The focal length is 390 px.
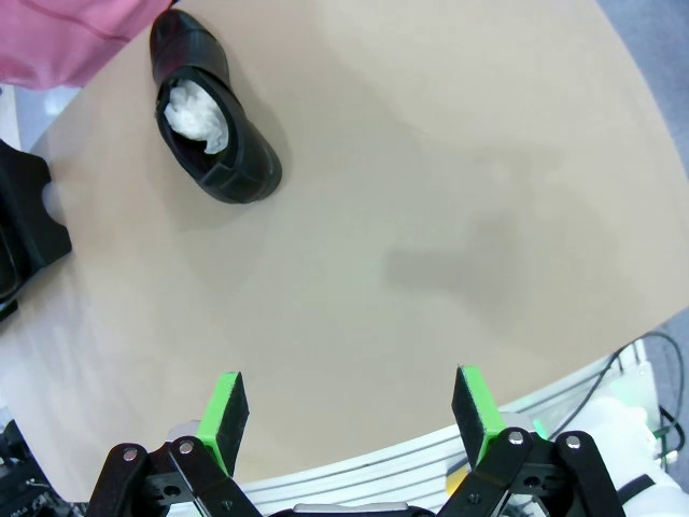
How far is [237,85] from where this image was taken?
15.10 inches

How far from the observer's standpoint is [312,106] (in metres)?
0.37

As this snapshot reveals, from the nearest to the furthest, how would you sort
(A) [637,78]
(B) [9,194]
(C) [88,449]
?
(A) [637,78]
(B) [9,194]
(C) [88,449]

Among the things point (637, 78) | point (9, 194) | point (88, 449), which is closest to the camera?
point (637, 78)

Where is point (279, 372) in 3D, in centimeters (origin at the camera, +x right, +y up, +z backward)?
(-7.1, -11.5, -41.3)

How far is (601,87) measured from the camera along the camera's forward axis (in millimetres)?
303

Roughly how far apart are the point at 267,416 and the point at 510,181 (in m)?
0.36

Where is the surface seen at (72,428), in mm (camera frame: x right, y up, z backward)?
(-475, -282, -523)

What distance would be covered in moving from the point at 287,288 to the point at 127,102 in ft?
1.05

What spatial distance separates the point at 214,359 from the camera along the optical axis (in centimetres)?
43.0

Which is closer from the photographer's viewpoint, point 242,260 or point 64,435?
point 242,260

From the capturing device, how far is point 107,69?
1.380ft

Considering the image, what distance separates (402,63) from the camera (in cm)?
34.5

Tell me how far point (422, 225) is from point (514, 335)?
141mm

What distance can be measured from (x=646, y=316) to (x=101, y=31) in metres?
0.74

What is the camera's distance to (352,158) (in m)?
0.37

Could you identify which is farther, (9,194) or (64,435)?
(64,435)

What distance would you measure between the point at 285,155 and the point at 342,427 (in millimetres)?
295

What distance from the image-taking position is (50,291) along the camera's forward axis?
491mm

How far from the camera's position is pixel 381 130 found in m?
0.36

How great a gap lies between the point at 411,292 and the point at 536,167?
17.1 cm

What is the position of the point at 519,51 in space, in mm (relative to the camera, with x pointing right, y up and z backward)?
(172, 212, -317)

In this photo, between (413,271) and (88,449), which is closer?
(413,271)
